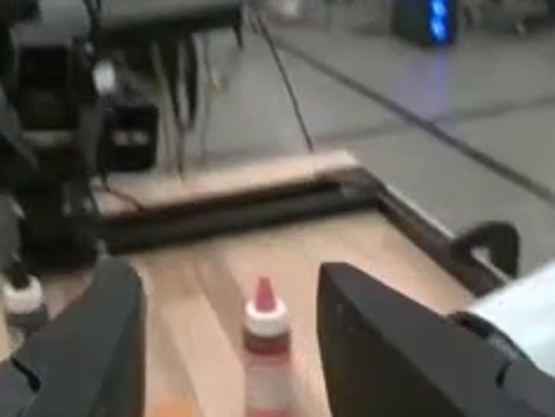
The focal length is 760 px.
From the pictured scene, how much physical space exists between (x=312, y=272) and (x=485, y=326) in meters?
0.33

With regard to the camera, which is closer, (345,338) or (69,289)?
(345,338)

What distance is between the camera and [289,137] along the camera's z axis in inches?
133.18

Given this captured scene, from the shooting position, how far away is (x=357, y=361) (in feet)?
0.30

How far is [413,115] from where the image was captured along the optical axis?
142.23 inches

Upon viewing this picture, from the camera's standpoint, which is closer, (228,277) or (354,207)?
(228,277)

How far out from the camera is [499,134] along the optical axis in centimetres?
337.6

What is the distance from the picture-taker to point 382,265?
0.77 meters

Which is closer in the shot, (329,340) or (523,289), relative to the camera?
(329,340)

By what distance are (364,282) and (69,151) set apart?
1.723 ft

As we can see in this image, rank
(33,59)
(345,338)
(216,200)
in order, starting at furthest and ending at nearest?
(216,200), (33,59), (345,338)

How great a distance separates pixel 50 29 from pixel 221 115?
3.12 m

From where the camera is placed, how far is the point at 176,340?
65.9cm

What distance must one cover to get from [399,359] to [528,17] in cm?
523.1

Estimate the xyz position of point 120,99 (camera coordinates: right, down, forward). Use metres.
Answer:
(-0.127, -0.088, 0.600)

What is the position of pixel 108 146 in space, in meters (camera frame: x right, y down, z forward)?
(-0.137, -0.050, 0.607)

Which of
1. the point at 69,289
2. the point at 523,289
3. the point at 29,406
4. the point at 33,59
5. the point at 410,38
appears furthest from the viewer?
the point at 410,38

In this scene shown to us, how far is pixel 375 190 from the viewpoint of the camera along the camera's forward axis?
2.907ft

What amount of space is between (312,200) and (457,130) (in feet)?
8.85

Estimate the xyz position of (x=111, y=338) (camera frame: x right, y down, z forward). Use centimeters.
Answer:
(-1.8, 1.4, 8.0)

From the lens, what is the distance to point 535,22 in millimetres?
4989

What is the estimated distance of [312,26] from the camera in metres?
5.20

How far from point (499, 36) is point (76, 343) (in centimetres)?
501.0
